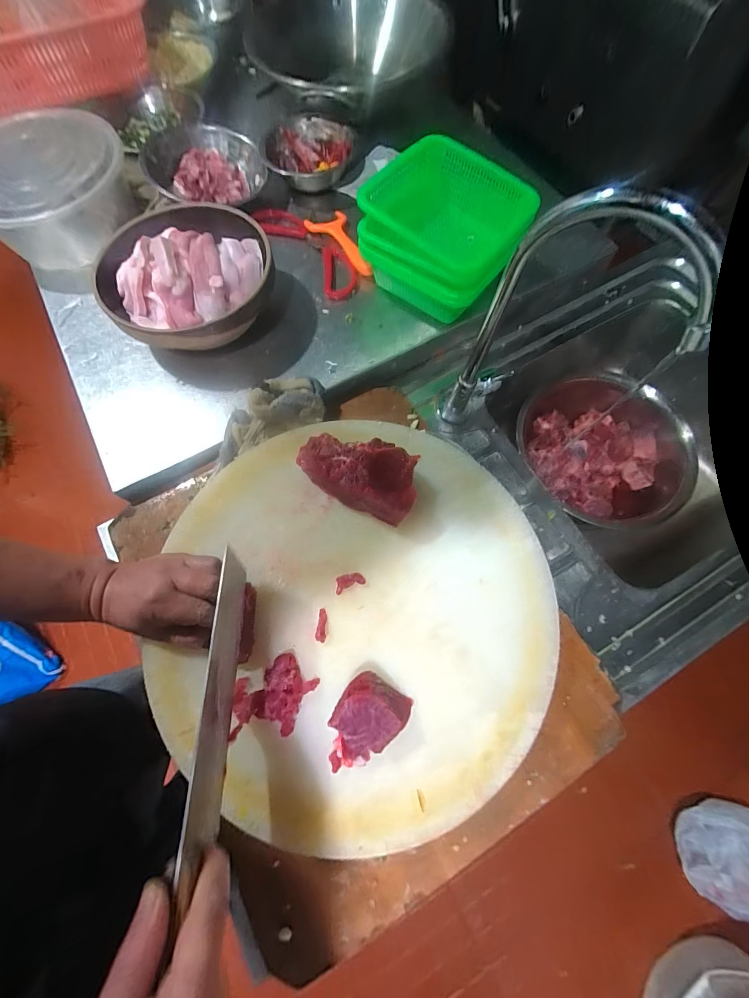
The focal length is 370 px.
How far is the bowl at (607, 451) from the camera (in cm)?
57.9
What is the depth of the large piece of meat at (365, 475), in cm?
39.5
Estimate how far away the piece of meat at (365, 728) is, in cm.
32.6
